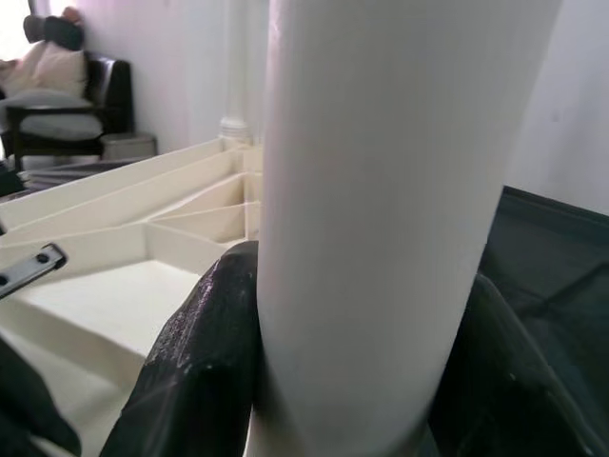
Between the point at <291, 261> and the point at <111, 380>, how much farther out is the latter?
1. 523 millimetres
2. 133 millimetres
3. 331 millimetres
4. 209 millimetres
-> 4. 209 millimetres
